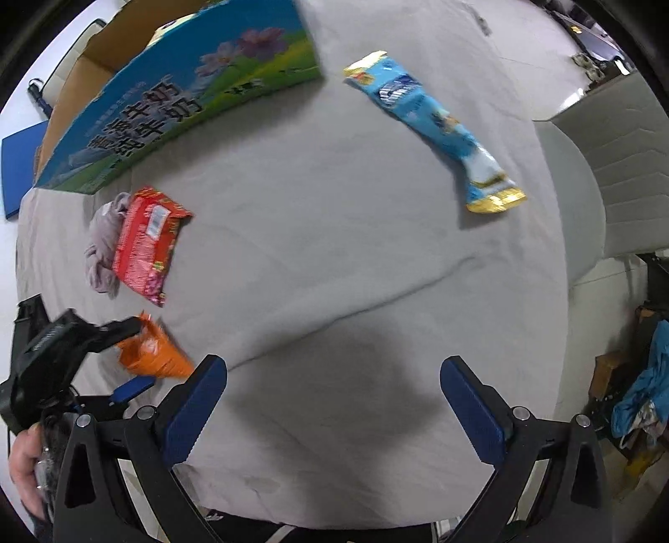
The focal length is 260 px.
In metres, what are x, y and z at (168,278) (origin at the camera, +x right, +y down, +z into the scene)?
(-0.153, -0.003, 0.203)

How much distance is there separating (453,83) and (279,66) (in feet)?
0.48

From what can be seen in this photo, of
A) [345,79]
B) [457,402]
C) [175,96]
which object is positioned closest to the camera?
[457,402]

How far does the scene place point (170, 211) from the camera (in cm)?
18.8

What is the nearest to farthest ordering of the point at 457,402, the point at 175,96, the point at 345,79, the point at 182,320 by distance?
the point at 457,402
the point at 175,96
the point at 345,79
the point at 182,320

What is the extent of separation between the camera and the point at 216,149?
187 millimetres

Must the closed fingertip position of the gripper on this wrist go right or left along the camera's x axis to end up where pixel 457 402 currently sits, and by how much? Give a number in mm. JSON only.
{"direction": "right", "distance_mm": 48}

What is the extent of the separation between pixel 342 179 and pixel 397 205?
43 millimetres

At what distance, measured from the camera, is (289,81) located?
165mm

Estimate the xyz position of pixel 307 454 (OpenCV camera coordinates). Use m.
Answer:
(-0.024, 0.159, 0.198)

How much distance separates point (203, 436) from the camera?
21.4 cm

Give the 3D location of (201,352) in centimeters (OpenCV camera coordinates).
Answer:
(-12.0, 6.3, 20.3)

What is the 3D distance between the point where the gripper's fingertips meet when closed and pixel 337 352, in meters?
0.06

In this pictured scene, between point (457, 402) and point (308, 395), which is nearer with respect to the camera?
point (457, 402)

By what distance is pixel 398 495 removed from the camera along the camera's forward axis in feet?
0.62

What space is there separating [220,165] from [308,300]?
0.14 metres

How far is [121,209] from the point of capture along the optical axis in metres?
0.19

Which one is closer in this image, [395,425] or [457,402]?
[457,402]

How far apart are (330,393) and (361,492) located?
130 mm

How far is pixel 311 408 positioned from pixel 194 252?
0.17m

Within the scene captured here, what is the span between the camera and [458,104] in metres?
0.16

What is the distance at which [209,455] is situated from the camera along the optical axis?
21.7cm

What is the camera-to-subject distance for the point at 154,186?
199 mm

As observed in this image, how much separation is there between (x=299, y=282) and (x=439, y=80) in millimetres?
210

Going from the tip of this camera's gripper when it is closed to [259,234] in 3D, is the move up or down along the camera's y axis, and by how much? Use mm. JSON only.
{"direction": "up", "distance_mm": 73}

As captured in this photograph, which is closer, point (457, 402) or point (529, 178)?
point (457, 402)

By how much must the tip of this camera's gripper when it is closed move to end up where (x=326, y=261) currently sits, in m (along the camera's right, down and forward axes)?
(-0.007, -0.051, 0.053)
